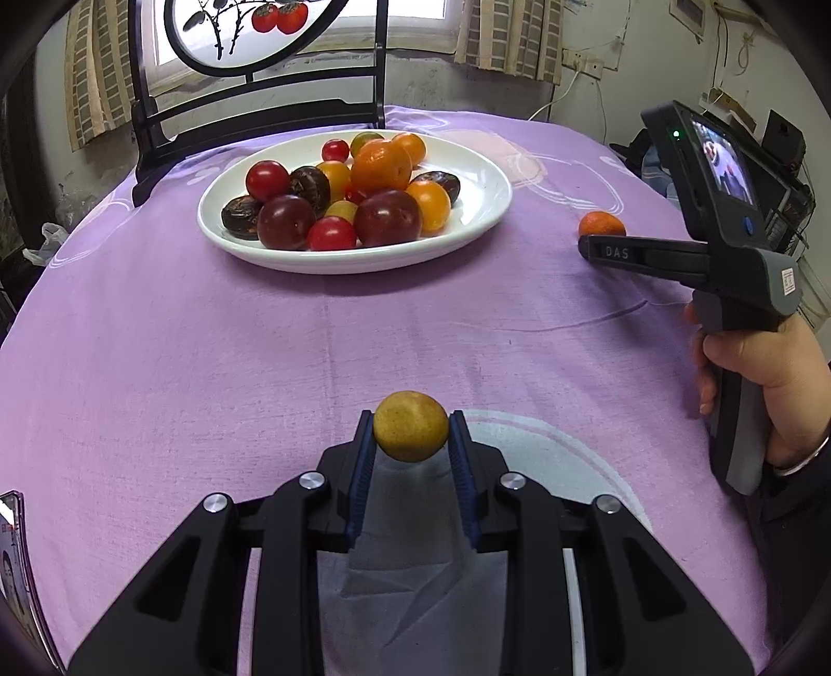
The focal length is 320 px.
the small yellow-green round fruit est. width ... 26 millimetres
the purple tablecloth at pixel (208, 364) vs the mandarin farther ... the mandarin
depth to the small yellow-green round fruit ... 105 millimetres
